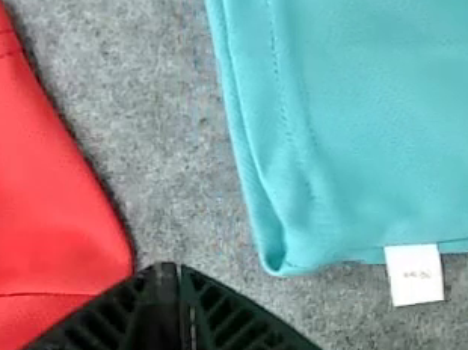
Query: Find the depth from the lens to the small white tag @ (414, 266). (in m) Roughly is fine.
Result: 0.21 m
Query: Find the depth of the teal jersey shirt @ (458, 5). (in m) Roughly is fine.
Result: 0.20 m
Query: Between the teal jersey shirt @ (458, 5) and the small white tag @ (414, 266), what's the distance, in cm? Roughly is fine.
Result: 8 cm
